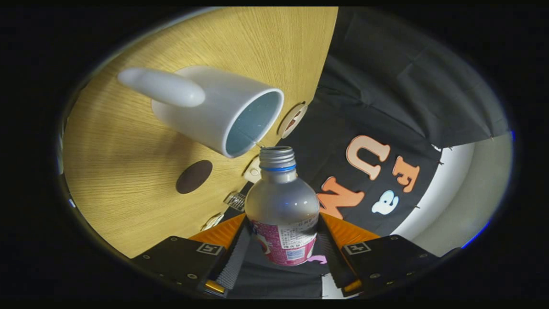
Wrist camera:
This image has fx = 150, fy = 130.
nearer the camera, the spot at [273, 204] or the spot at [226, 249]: The spot at [226, 249].
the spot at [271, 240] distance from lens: 0.116 metres.
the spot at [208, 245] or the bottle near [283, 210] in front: The spot at [208, 245].
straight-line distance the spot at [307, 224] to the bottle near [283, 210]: 0.027 metres.
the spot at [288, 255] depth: 0.120 metres.
